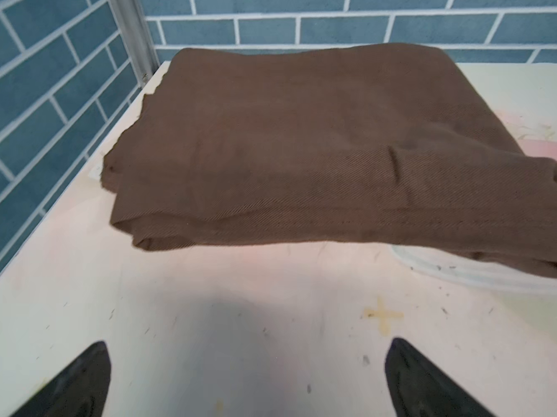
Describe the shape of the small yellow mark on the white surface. a cross
Is the spot at <311, 150> less than 40 centimeters away from the gripper tips or not? Write 1 for yes and 0 for no. 1
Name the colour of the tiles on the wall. blue
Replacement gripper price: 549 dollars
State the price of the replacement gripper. 549 dollars
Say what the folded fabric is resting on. a white surface
